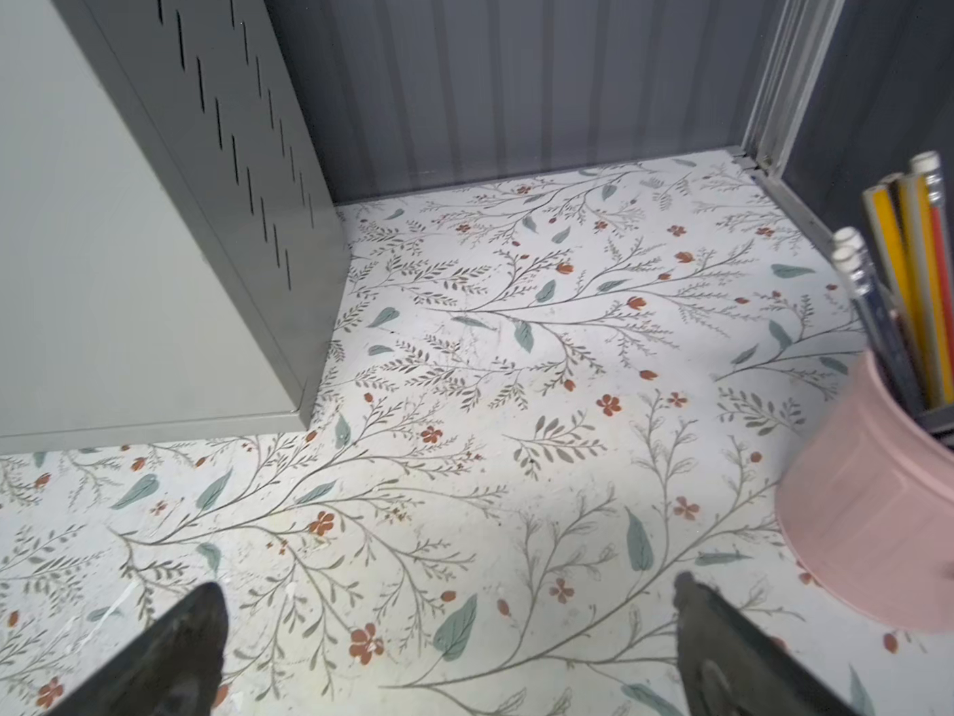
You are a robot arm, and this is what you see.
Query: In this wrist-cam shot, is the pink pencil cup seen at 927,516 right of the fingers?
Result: Yes.
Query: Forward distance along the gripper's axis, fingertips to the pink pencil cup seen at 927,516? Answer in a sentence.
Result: The fingertips would draw even with the pink pencil cup seen at 927,516 after a forward move of 0.064 meters.
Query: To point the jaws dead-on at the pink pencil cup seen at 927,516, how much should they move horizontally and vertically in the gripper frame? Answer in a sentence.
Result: Aligning the claw with the pink pencil cup seen at 927,516 in the end effector's frame takes 0.181 meters right and 0.043 meters down.
